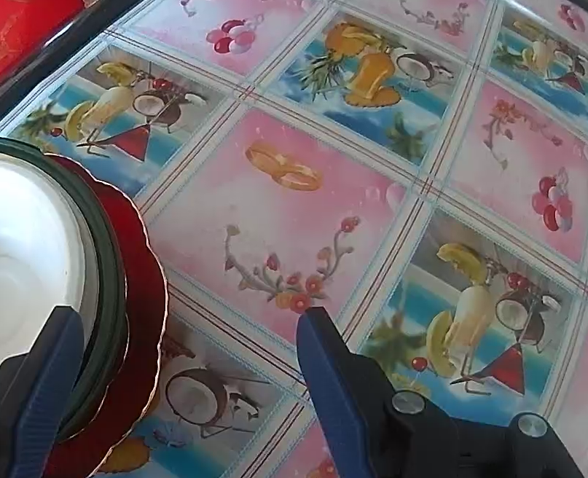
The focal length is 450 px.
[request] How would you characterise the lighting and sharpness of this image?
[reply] The scene is fairly evenly lit, and the image is slightly soft, with mild glare on the glossy surface.
[request] between the surface at [184, 159] and the surface at [358, 468] which is further from camera
[reply] surface at [184, 159]
[request] From the viewpoint of this shot, is the table at [340, 179] under 200 millimeters away?
[reply] nope
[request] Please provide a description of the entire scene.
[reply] A glossy patterned covering fills most of the view, with pink squares showing rings and flowers alternating with squares showing tropical drinks and fruit. At the left, stacked round dishes in white, dark green and red are partly visible. Dark gripper fingers extend into the frame from the bottom.
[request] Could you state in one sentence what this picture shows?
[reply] The picture shows dark gripper fingers above a colourful patterned covering, beside a stack of round dishes.
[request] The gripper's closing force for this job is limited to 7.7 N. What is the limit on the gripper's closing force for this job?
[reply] 7.7 N
